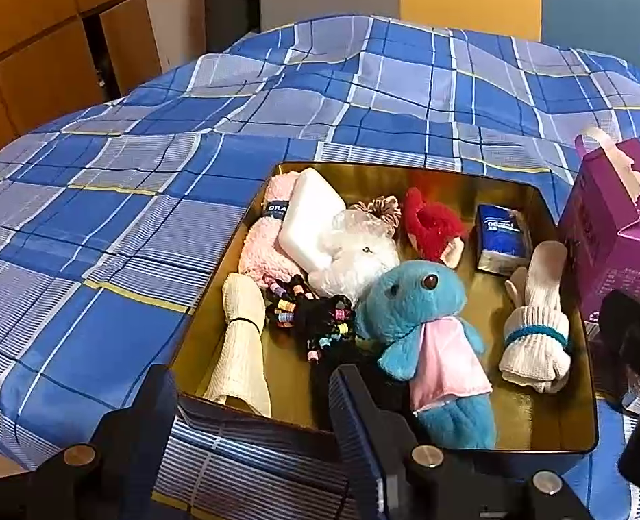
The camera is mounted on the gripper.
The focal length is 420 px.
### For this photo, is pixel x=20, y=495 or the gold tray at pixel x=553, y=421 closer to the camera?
Pixel x=20, y=495.

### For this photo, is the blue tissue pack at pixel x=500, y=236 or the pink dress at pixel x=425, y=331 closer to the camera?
The pink dress.

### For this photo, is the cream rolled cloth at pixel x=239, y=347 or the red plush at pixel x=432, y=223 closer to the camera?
The cream rolled cloth.

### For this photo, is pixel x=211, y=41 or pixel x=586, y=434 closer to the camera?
Pixel x=586, y=434.

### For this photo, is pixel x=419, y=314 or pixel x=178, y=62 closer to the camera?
Pixel x=419, y=314.

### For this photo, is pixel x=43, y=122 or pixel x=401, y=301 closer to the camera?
Pixel x=401, y=301.

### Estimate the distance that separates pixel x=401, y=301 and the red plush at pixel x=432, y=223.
11.8 cm.

